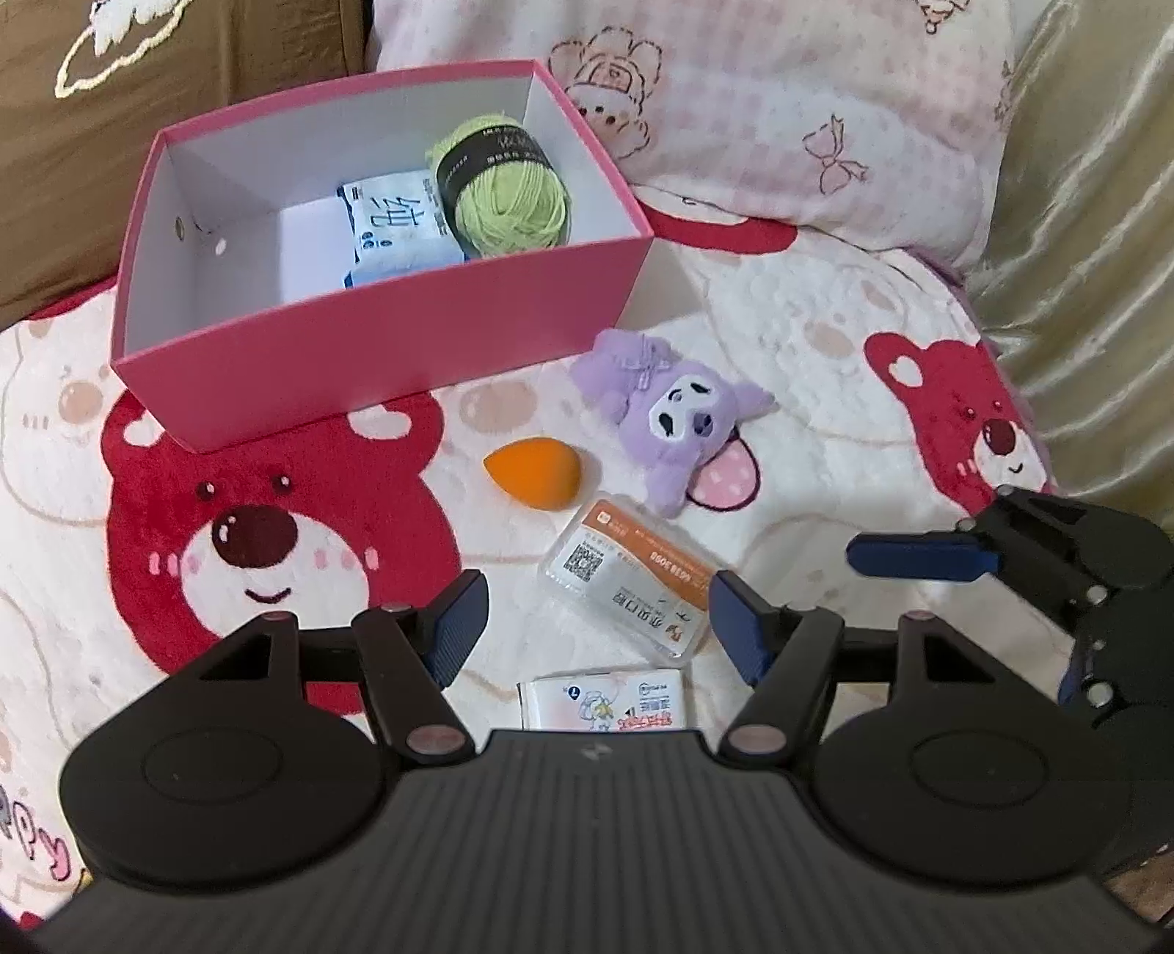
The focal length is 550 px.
Compared with the right side of the image, does the left side show less or more of the blue-and-white packet seen at (x=397, y=228)?
more
Which image half, left or right, should the arm drop a lid in so it is on the other side from the blue-and-white packet seen at (x=397, y=228)?
right
If the robot turned its wrist camera as little as possible so that the pink box seen at (x=382, y=353) just slipped out of view, would it turn left or right?
right
Which side of the pink box seen at (x=382, y=353) do I nudge, left or right, so it ends up farther from the middle of the image?
right
